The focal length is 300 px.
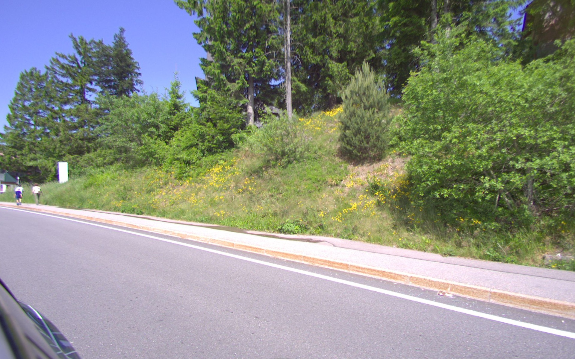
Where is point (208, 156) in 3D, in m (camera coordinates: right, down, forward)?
(-4.45, -1.27, 17.88)

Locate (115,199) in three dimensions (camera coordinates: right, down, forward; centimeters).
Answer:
(-1017, 127, 1813)

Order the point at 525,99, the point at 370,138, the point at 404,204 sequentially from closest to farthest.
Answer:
the point at 525,99
the point at 404,204
the point at 370,138

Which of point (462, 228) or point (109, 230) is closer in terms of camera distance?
point (462, 228)

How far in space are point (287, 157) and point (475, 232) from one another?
8.34 m

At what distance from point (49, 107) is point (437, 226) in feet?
187

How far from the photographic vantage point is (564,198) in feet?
21.2

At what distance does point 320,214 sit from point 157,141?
594 inches

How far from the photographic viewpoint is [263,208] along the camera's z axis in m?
11.1

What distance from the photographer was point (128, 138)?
21.8 m

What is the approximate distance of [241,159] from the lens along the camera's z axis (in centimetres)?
1587

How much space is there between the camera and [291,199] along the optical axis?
11.1 meters

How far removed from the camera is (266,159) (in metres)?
13.7

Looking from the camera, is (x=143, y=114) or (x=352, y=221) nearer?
(x=352, y=221)

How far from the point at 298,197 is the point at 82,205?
670 inches

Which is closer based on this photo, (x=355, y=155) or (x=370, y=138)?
(x=370, y=138)

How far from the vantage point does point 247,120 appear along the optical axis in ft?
63.9

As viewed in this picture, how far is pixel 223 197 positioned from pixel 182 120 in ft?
41.8

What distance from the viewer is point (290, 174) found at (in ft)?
42.1

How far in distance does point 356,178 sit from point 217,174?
25.4ft

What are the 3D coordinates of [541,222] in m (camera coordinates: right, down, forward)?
(5.38, 0.89, 6.24)

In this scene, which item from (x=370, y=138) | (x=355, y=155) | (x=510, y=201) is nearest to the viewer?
(x=510, y=201)

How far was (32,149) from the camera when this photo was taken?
140ft
